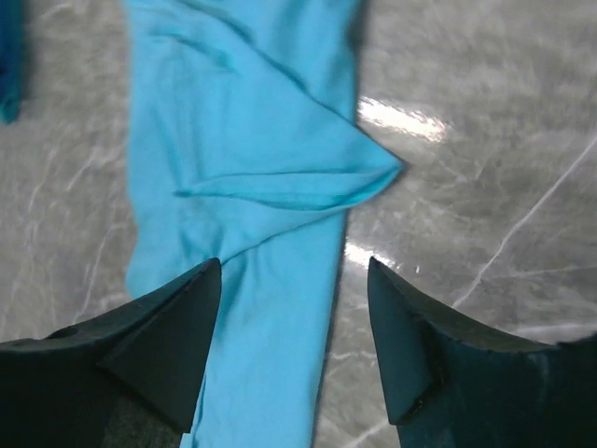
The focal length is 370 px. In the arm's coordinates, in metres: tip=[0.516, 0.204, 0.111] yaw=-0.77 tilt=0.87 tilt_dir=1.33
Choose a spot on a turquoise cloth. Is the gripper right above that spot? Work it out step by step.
Turquoise cloth: pixel (249, 158)
Spot straight below the gripper: (373, 233)
Gap right in the image ≈ -0.085 m
Gap up in the image ≈ 0.046 m
Image right, in the arm's axes = (cos(yaw), sin(yaw)) = (cos(-0.77), sin(-0.77)) = (0.718, -0.696)
Image up, in the arm's axes = (-sin(yaw), cos(yaw)) = (0.696, 0.718)
Move = gap right × image right + gap up × image up = -0.085 × (0.718, -0.696) + 0.046 × (0.696, 0.718) = (-0.029, 0.092) m
Target = tip + move = (0.516, 0.204) + (-0.029, 0.092) = (0.487, 0.296) m
Distance to move = √((-0.029)² + 0.092²) = 0.096 m
Lined up (within 0.02 m)? 0.096 ≥ 0.02, so no
